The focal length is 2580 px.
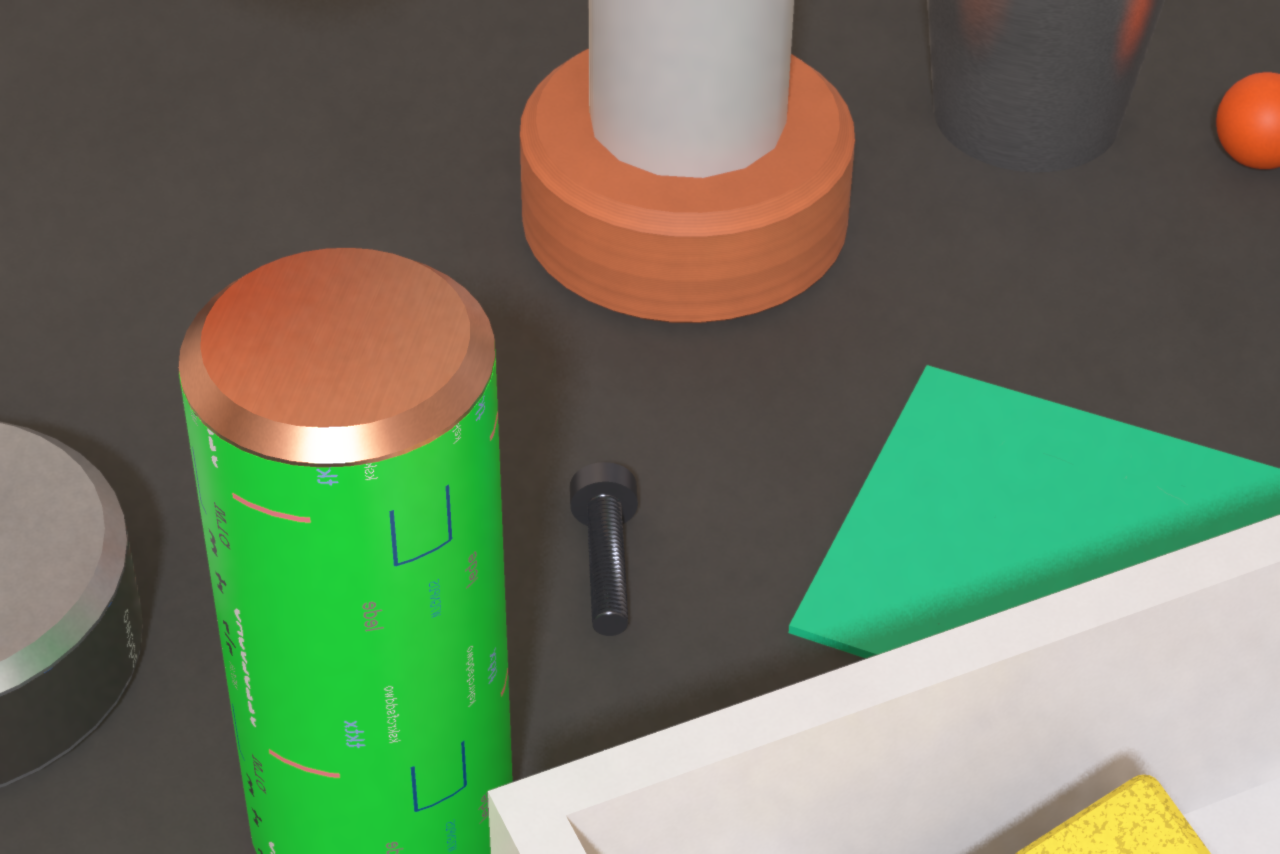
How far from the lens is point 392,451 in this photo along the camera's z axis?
16.44 inches

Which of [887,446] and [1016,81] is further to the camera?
[1016,81]

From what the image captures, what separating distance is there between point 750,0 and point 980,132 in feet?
0.357

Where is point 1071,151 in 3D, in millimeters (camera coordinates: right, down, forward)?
(113, -72, 676)

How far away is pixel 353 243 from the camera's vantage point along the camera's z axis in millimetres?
657

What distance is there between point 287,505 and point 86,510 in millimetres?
129

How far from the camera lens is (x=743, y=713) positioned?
0.449m

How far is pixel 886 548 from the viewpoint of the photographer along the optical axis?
0.578m

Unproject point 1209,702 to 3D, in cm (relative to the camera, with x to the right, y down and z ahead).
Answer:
(11.0, 5.3, 49.9)

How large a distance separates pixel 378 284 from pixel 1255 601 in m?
0.174

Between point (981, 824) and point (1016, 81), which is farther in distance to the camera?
point (1016, 81)

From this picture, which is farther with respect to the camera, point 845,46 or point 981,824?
point 845,46

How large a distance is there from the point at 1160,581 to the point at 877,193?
0.222 m

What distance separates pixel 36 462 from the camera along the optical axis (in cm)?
54.9

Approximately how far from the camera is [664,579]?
22.62 inches

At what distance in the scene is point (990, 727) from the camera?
472mm

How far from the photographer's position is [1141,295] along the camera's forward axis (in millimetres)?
645

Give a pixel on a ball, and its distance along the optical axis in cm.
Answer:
(1252, 121), 66.5 cm

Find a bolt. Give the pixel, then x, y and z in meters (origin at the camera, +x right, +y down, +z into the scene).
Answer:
[604, 518], at (-0.008, 0.020, 0.572)
